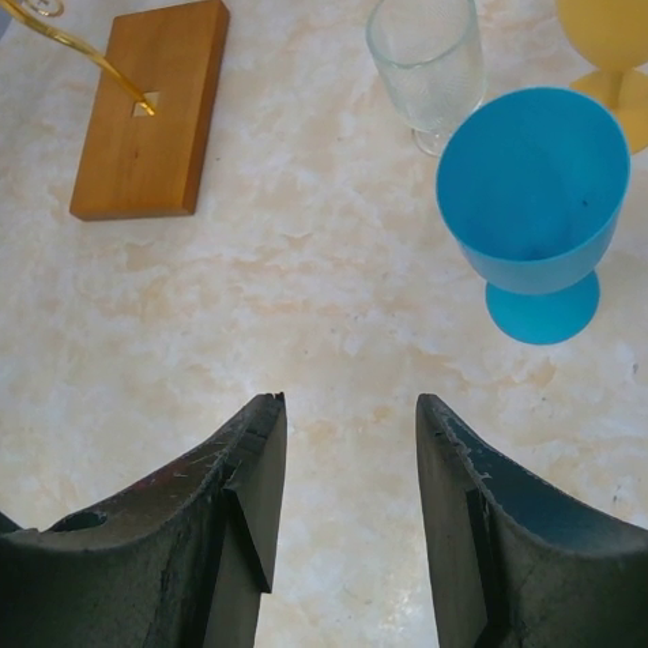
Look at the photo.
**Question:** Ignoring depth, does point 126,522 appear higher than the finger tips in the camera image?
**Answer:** No

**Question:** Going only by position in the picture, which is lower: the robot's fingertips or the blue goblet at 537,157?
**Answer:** The robot's fingertips

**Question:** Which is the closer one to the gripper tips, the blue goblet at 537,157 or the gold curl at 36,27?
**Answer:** The blue goblet

